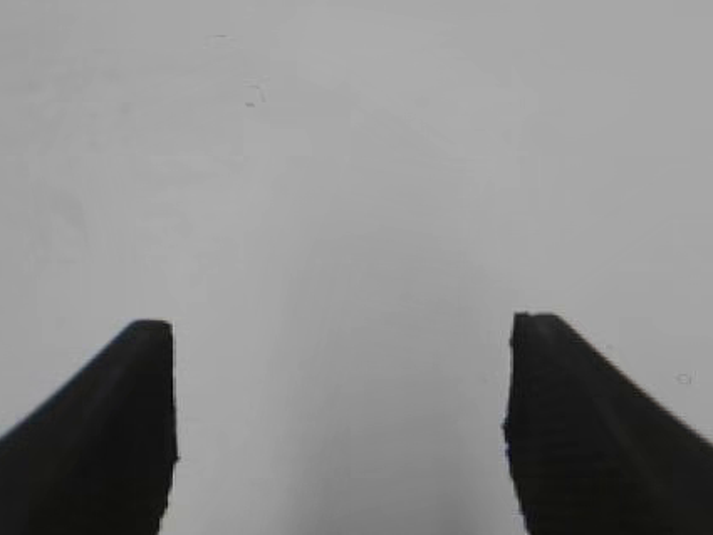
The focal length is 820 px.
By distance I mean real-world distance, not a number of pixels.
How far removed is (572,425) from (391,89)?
0.394 meters

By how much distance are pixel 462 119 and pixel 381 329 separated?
5.65 inches

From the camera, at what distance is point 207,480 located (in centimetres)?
34.2

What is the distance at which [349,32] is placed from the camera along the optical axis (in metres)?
0.497

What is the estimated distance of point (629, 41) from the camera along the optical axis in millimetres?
500

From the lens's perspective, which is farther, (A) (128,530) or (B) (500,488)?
(B) (500,488)

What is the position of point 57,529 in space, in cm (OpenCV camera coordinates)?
(-2.7, 2.4, 7.7)

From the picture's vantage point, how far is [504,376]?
0.372m

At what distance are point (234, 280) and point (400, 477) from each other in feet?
0.397

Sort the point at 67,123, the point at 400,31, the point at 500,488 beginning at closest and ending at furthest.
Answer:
the point at 500,488 < the point at 67,123 < the point at 400,31

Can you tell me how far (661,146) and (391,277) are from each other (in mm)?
176

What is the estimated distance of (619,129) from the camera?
1.504 feet

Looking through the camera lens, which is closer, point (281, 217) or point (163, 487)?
point (163, 487)

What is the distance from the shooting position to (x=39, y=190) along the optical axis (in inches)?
16.59

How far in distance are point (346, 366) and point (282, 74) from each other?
192 millimetres

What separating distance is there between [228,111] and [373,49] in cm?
9.8

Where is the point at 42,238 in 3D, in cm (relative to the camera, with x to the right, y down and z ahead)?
(-15.4, -1.4, 40.5)

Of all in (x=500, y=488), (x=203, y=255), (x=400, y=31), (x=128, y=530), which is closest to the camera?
(x=128, y=530)

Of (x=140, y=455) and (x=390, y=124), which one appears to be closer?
(x=140, y=455)

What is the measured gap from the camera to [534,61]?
0.487m

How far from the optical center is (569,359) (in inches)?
4.05

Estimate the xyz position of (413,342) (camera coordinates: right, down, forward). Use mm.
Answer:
(26, 34, 380)

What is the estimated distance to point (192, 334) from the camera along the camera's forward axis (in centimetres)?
37.8
